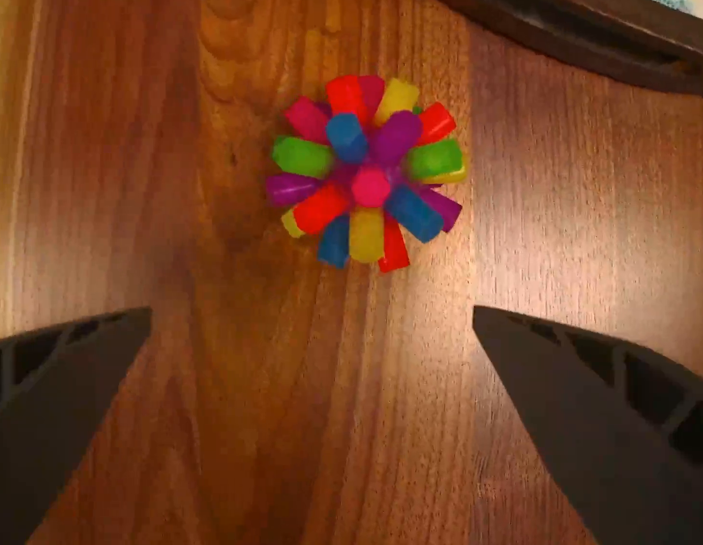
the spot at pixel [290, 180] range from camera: 16.4 cm.
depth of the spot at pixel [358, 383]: 22.2 cm.
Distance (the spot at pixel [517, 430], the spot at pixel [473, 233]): 9.3 cm.
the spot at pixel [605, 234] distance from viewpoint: 21.6 cm.
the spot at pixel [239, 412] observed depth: 22.3 cm.
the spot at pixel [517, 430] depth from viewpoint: 22.6 cm.
